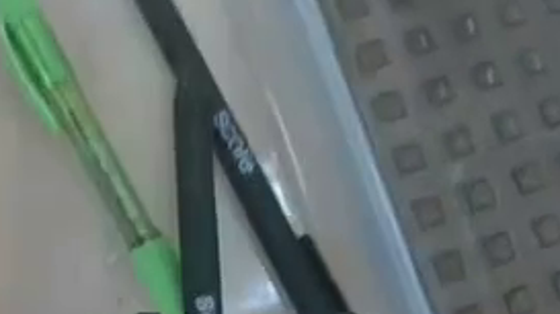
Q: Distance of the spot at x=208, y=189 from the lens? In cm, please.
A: Roughly 17.6 centimeters.
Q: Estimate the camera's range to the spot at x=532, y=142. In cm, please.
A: Roughly 22.0 centimeters.
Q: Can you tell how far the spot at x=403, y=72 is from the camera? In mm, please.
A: Roughly 215 millimeters.
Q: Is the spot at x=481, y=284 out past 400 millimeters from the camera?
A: Nope.
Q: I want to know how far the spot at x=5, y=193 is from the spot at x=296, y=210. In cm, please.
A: Roughly 8.2 centimeters.
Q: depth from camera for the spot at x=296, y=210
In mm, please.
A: Roughly 191 millimeters.
